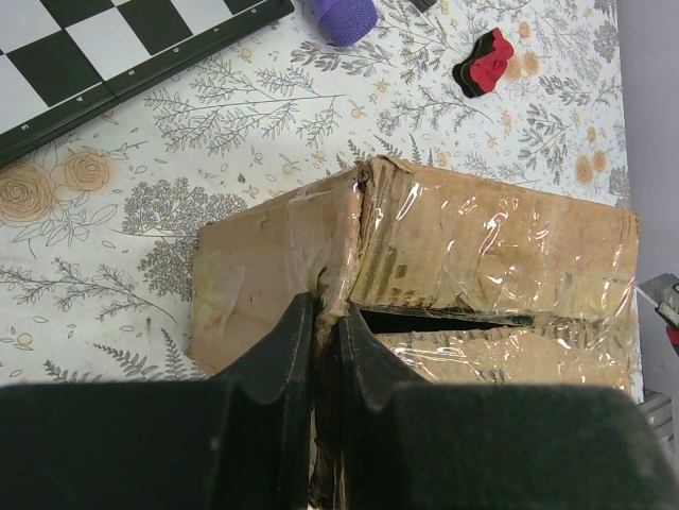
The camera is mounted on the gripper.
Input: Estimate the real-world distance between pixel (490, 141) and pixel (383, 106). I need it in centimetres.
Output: 14.7
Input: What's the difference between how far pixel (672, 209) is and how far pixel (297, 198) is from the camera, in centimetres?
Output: 43.6
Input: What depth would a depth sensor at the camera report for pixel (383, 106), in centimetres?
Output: 39.3
